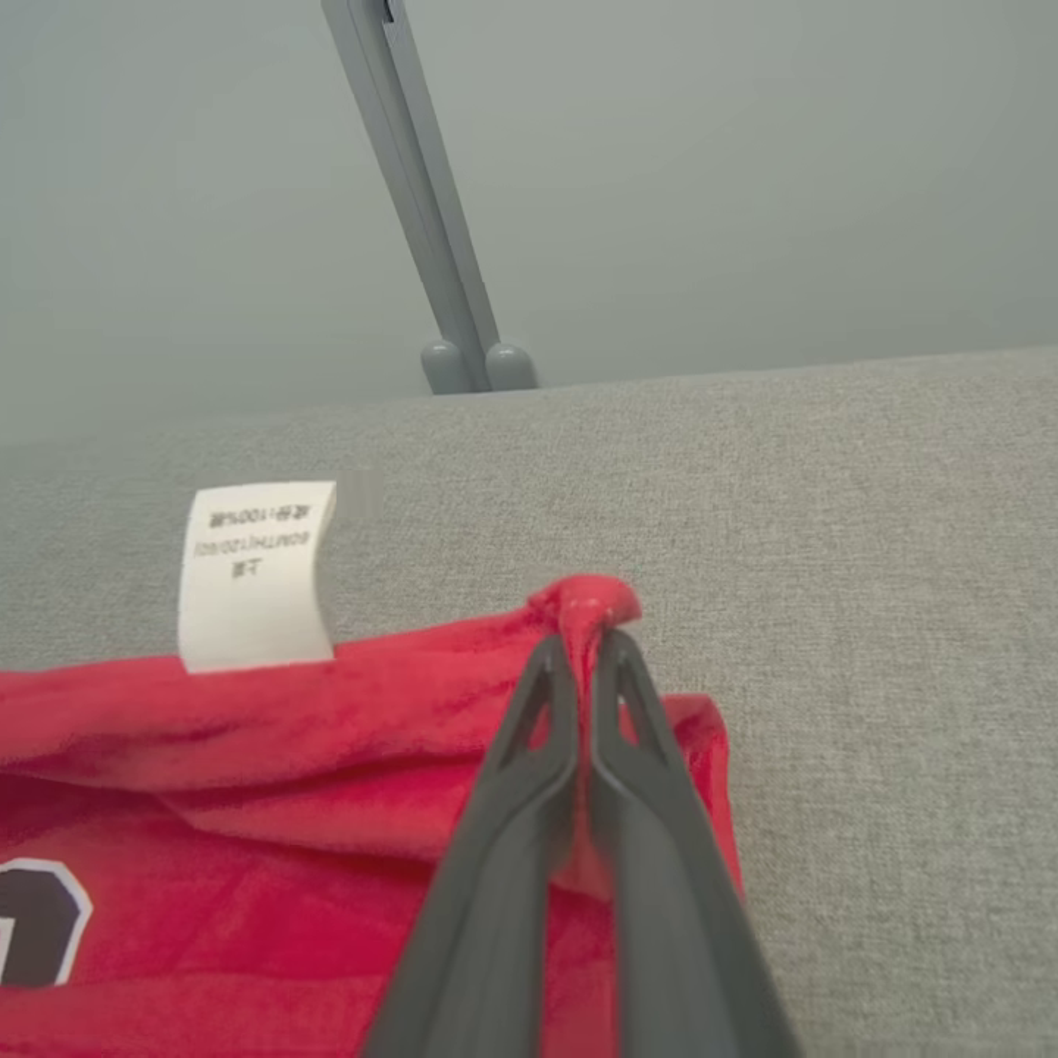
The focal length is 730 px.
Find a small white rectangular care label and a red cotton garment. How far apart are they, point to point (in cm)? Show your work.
Small white rectangular care label: at (254, 526), depth ≈ 11.5 cm
Red cotton garment: at (131, 839), depth ≈ 16.1 cm
Gap across the image ≈ 8.3 cm
Depth gap = 16.1 - 11.5 = 4.6 cm
Total distance = √(gap across the image² + depth gap²) = √(8.3² + 4.6²) = 9.5 cm
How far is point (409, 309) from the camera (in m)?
0.61
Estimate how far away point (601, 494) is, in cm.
24.7
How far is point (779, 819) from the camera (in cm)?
15.3
